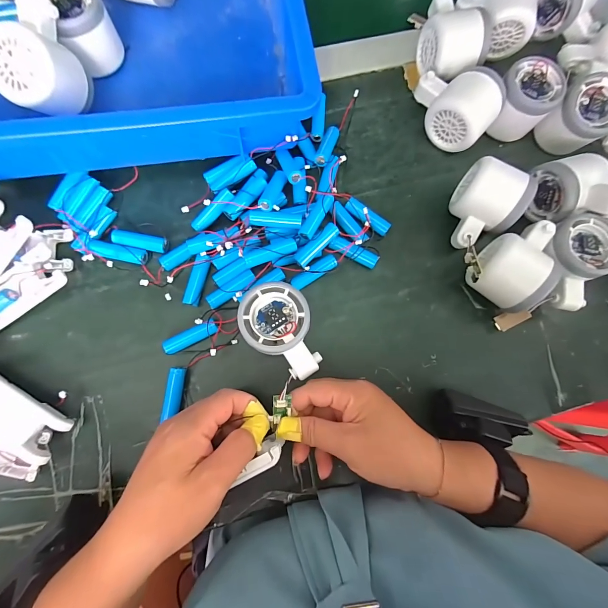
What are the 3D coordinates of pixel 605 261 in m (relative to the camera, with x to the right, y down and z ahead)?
(0.269, -0.038, 0.278)

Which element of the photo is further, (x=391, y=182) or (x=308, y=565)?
(x=391, y=182)

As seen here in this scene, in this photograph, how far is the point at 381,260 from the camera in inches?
12.65

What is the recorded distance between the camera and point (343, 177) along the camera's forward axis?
0.335 metres

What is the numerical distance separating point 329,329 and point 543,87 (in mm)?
322

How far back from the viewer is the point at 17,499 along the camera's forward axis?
10.35 inches

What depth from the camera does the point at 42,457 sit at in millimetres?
258

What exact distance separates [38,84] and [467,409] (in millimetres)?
449

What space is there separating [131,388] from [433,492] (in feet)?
0.874

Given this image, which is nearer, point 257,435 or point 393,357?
point 257,435

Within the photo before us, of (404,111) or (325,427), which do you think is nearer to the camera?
(325,427)

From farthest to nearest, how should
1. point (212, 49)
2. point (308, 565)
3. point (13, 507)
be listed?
point (212, 49) → point (13, 507) → point (308, 565)

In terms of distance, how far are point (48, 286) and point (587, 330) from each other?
1.704 ft

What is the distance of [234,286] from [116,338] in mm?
119

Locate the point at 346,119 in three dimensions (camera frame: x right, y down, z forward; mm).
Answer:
(47, -203, 342)

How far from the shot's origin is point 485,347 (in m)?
0.313

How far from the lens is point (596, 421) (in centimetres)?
93.1

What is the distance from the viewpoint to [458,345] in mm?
311

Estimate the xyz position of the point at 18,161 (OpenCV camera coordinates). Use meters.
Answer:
(-0.261, -0.130, 0.285)

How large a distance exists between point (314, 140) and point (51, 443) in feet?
1.241

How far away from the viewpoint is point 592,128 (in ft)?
1.002

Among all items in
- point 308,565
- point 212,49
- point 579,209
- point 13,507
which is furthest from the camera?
point 212,49

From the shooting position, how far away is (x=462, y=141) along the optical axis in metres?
0.317
